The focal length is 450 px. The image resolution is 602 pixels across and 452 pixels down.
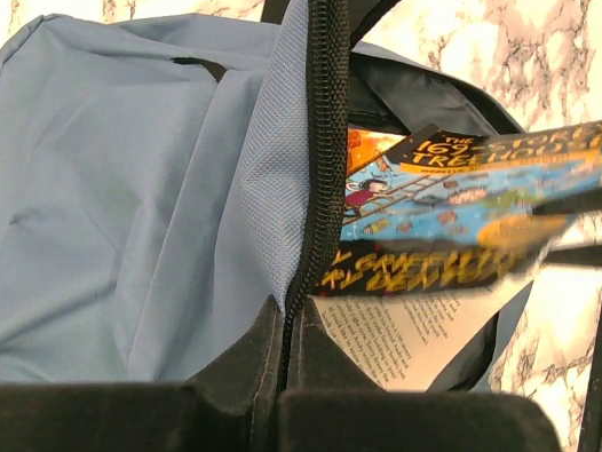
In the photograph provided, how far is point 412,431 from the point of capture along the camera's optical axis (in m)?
0.031

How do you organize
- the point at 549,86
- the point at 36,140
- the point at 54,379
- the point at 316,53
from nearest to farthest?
1. the point at 316,53
2. the point at 54,379
3. the point at 36,140
4. the point at 549,86

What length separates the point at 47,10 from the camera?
0.398m

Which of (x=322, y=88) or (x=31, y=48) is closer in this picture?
(x=322, y=88)

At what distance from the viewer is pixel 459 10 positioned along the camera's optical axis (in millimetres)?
440

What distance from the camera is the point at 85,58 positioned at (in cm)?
35.8

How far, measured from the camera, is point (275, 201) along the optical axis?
134mm

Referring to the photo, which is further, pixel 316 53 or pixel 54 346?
pixel 54 346

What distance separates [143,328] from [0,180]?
15.5cm

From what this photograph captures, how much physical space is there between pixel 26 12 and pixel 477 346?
1.511 ft

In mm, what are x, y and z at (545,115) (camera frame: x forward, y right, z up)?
(429, 236, 107)

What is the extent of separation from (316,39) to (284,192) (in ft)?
0.142

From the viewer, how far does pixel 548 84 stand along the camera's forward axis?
1.429 feet

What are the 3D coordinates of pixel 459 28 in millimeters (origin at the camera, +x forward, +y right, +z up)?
(436, 153, 191)

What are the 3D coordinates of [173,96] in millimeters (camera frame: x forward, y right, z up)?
(340, -95, 96)

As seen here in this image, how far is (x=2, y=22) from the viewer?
392 millimetres

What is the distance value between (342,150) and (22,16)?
0.398m

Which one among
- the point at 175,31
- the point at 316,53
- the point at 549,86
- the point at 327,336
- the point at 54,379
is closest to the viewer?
the point at 327,336

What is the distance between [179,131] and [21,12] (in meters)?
0.201

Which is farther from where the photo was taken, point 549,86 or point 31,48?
point 549,86

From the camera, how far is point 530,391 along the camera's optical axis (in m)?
0.379

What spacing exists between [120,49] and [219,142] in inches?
4.81

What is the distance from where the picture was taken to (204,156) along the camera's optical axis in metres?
0.315
